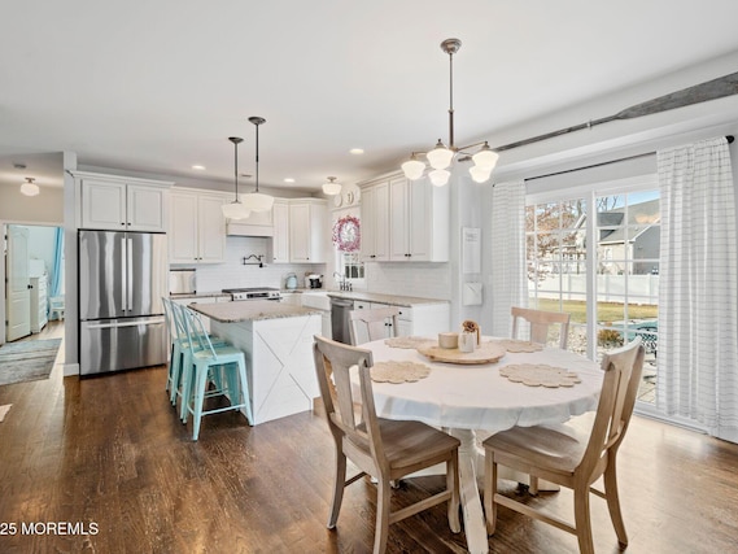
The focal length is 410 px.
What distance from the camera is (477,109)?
3.41 m

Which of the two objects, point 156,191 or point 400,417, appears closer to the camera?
point 400,417

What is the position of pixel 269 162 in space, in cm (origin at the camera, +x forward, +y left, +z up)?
(520, 125, 143)

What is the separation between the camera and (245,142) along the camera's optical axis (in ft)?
14.3

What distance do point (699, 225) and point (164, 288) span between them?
552 centimetres

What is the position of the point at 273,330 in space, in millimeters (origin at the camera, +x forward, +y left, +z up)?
(3451, 794, -443)

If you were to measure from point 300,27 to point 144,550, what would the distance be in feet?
8.86

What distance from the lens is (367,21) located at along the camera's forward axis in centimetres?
221

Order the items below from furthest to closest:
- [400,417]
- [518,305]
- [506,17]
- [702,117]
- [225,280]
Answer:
[225,280], [518,305], [702,117], [506,17], [400,417]

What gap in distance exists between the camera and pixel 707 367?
278 centimetres

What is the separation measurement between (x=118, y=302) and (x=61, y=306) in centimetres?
644

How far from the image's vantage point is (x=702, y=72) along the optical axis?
2576mm

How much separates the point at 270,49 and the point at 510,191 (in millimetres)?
2666

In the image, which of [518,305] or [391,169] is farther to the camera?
[391,169]

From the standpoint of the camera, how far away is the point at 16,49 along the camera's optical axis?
2547 mm

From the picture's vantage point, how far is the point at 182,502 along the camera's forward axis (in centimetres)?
224

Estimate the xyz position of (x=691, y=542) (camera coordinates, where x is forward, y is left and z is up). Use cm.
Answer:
(181, -147, -121)

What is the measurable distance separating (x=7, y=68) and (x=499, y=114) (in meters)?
3.58

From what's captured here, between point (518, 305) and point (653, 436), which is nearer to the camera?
point (653, 436)

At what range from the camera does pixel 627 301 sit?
3.44 meters

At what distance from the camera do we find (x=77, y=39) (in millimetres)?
2427

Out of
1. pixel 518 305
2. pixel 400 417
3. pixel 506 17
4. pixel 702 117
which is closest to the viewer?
pixel 400 417

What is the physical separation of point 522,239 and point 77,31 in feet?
12.3
